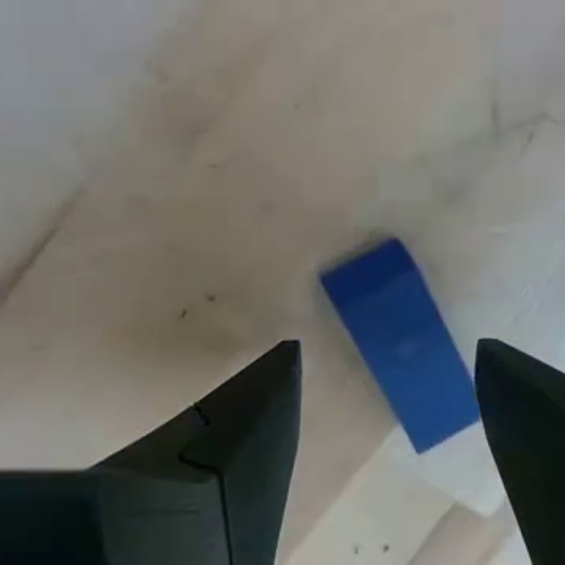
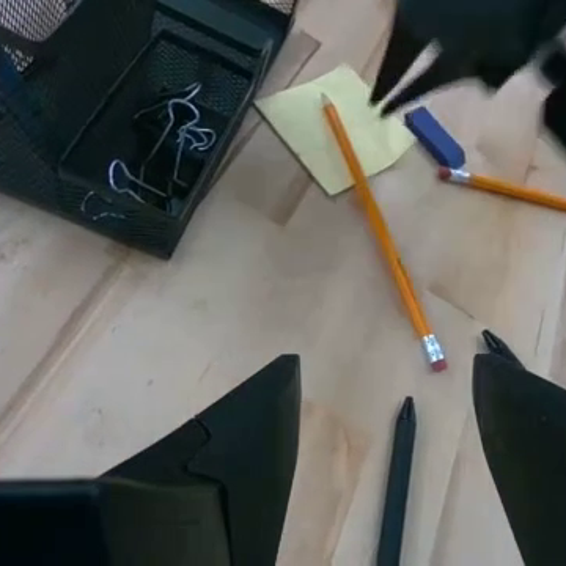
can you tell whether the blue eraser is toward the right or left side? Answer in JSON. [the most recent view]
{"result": "right"}

